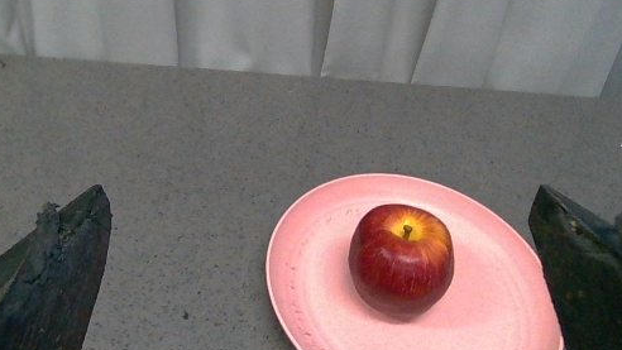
camera depth of the apple @ <402, 253> (cm) ... 35.6
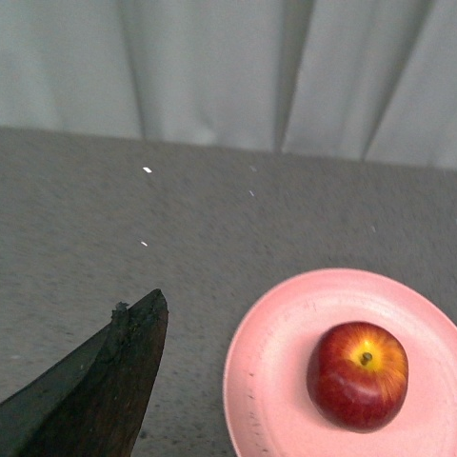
camera depth of the plate @ <448, 416> (cm) ... 32.1
